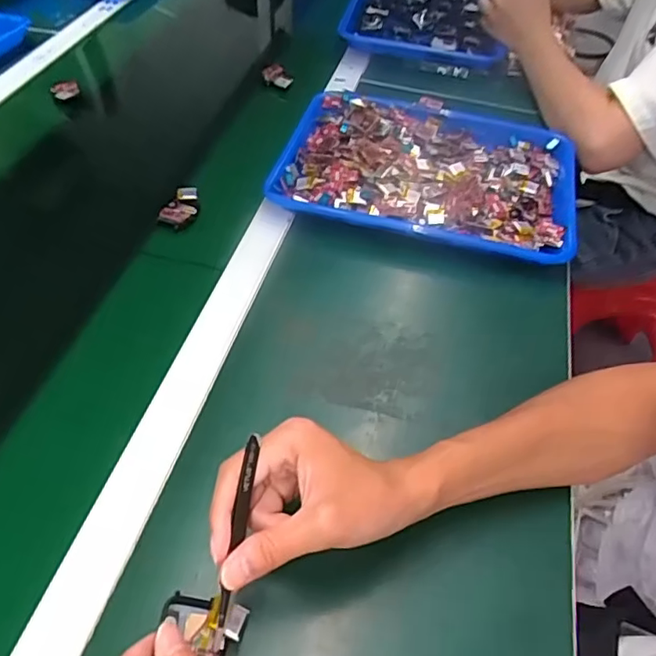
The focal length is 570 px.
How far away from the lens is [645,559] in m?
0.764

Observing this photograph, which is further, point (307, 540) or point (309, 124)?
point (309, 124)

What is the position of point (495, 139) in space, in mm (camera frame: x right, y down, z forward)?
(210, -236, 715)

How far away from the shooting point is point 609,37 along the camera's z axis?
1.839 m

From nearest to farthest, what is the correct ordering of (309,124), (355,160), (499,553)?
1. (499,553)
2. (355,160)
3. (309,124)

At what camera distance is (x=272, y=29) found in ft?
6.333

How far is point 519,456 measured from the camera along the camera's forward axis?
1.290 ft

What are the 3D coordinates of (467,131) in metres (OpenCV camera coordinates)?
(0.177, -0.249, 0.722)

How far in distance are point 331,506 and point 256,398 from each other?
6.69 inches

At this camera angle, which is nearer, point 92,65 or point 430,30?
point 430,30

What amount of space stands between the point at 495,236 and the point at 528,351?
0.131m

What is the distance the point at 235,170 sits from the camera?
0.954 m

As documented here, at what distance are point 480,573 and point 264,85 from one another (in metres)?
0.700

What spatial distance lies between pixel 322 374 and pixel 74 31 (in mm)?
765

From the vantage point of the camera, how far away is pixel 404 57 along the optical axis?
841mm

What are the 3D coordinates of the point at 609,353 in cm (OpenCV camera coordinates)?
(72.0, 6.5, 146.0)

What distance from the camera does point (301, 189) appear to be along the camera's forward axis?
2.060 ft

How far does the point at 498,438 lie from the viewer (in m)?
0.391

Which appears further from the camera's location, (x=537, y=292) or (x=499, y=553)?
(x=537, y=292)

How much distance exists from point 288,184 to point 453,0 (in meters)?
0.554

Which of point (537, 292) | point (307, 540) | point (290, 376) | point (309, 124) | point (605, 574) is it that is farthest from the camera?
point (605, 574)

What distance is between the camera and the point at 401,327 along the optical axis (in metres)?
0.529

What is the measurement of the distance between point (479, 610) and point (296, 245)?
1.202 ft
